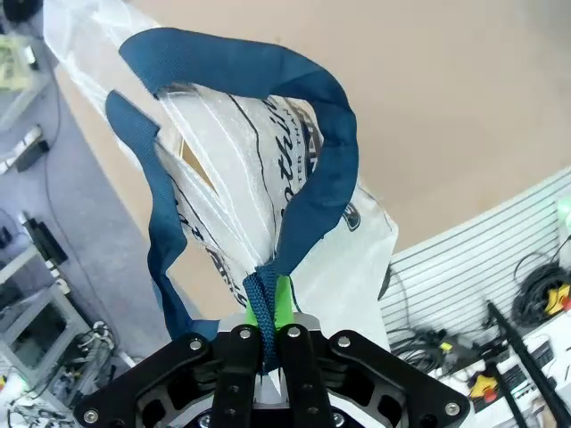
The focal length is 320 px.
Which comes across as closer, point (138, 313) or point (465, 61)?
point (465, 61)

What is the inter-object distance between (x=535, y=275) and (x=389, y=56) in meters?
0.784

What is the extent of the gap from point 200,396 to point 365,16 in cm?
49.3

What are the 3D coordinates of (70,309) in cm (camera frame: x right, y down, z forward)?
(-139.6, 59.4, 171.5)

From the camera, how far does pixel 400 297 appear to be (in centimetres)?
77.8

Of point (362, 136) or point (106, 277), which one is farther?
point (106, 277)

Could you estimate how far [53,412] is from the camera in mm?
1312

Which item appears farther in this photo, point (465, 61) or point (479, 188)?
point (479, 188)

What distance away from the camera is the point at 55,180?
4.938 feet

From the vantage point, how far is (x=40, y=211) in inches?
62.46

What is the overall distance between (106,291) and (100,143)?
63.78 inches

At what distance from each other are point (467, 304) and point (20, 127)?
2.267 meters

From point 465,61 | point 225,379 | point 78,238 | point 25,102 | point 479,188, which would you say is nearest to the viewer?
point 225,379

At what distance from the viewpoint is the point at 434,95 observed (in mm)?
442

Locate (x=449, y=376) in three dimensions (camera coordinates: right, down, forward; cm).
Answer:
(52.2, 50.4, 85.1)

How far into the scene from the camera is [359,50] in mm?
424

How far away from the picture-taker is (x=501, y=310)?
80.5 cm

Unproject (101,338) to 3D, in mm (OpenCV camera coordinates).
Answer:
(-1221, 797, 1803)

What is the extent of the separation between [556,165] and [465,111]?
24.8 cm

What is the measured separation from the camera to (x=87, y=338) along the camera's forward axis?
1.753 meters

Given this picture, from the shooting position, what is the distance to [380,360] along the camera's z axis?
9.5 centimetres

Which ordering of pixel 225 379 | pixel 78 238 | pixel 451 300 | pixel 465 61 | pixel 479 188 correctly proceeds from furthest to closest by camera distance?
pixel 78 238
pixel 451 300
pixel 479 188
pixel 465 61
pixel 225 379

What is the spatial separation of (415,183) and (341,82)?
0.664 ft
